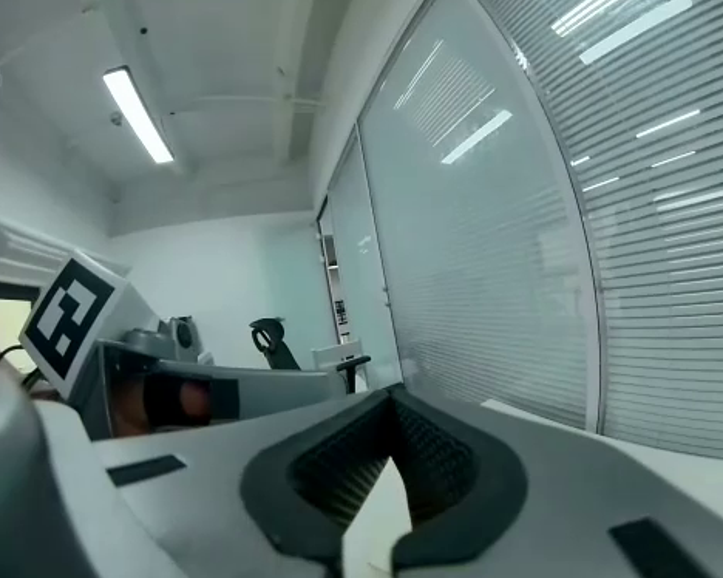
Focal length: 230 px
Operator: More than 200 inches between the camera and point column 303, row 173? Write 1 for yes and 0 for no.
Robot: 0
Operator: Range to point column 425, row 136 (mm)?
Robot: About 817 millimeters.
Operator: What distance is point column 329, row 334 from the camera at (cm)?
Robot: About 323 centimeters.
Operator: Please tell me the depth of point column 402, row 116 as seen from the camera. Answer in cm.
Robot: About 94 centimeters.
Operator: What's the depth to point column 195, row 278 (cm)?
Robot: About 280 centimeters.
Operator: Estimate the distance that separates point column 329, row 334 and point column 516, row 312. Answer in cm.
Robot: About 284 centimeters.
